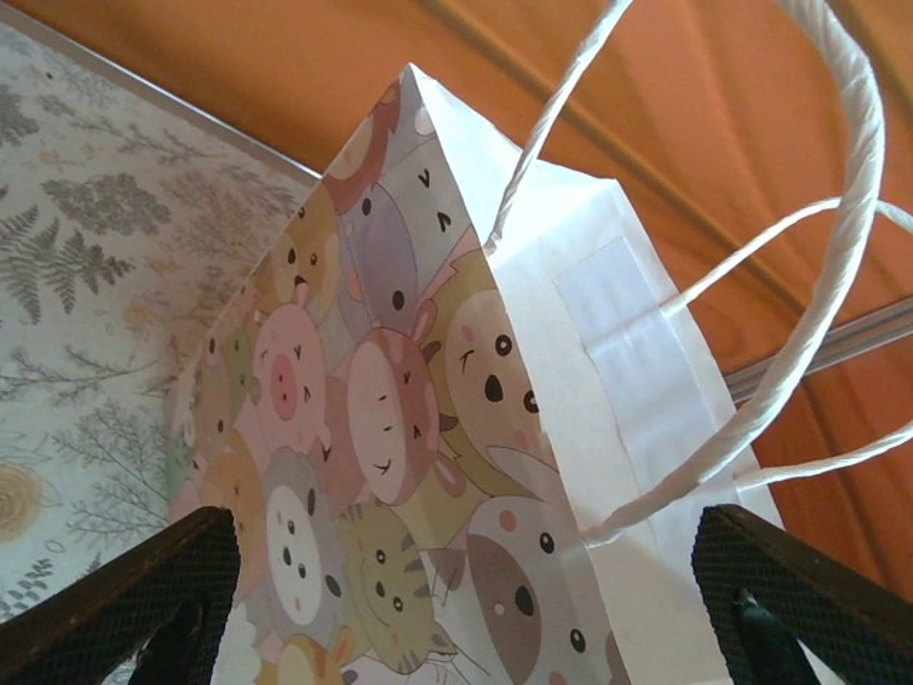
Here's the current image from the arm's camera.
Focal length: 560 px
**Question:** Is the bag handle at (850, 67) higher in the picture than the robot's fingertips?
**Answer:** Yes.

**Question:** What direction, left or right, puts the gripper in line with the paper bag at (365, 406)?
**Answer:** With the gripper as reference, the paper bag at (365, 406) sits to the left.

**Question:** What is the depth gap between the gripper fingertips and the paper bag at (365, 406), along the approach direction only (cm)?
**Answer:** The axial distance from the jaws to the paper bag at (365, 406) is 8.0 centimetres.

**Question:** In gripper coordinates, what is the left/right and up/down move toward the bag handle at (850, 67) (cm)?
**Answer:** The in-plane displacement from the gripper axis to the bag handle at (850, 67) amounts to 5.1 centimetres to the right and 7.2 centimetres up.

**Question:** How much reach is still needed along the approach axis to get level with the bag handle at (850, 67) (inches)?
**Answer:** The forward offset of the bag handle at (850, 67) from the gripper's fingertips along the tool axis is 0.5 inches.

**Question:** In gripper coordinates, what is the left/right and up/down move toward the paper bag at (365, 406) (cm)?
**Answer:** To center the paper bag at (365, 406) on the tool axis, the gripper moves 3.2 centimetres to the left and 2.6 centimetres down.

